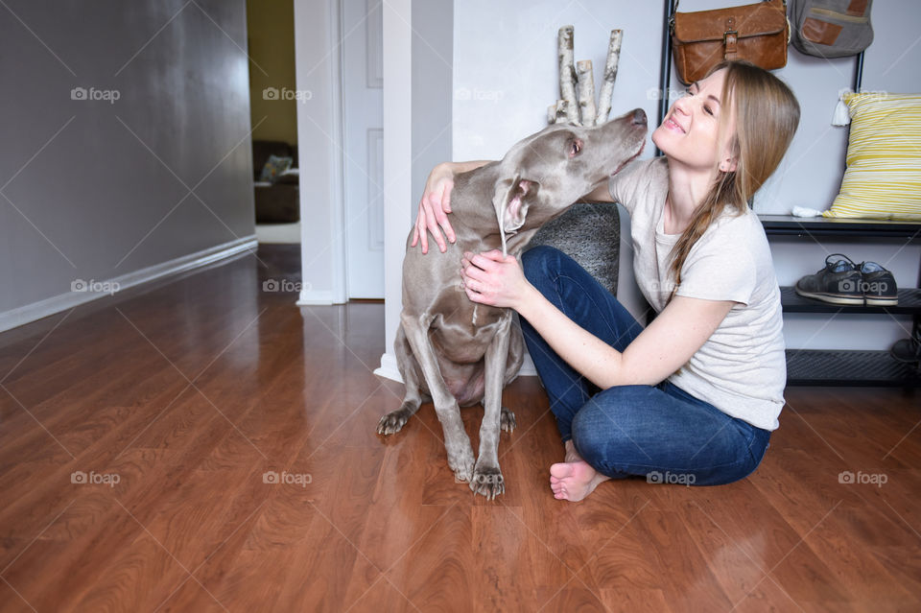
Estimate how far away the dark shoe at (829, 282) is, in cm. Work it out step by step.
Edge pixels: (795, 285), (862, 285)
Physical span parallel to the image plane ~ 25.8 cm
Apparent span = 862 - 795 = 67 px
Focal length ~ 640 px
Depth = focal length * physical span / apparent span = 640 * 25.8 / 67 = 246.4 cm
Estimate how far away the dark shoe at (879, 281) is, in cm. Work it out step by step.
Edge pixels: (873, 262), (873, 305)
Physical span parallel to the image plane ~ 16.6 cm
Apparent span = 305 - 262 = 43 px
Depth = focal length * physical span / apparent span = 640 * 16.6 / 43 = 247.1 cm
